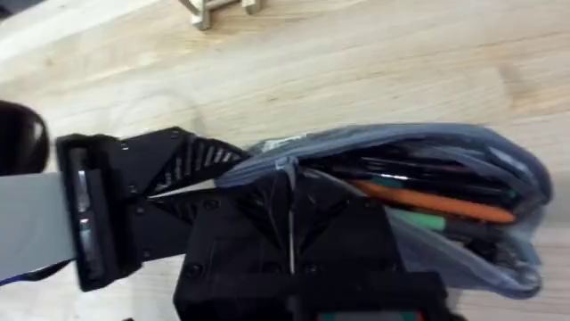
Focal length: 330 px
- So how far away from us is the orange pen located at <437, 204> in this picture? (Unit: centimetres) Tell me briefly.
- Approximately 21.9 cm.
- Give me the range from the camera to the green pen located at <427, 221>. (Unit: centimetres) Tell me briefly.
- About 22.1 cm.
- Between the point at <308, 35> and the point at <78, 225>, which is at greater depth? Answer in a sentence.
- The more distant is the point at <308, 35>.
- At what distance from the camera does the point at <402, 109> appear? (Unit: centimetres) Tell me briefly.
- Looks like 28.1 cm.
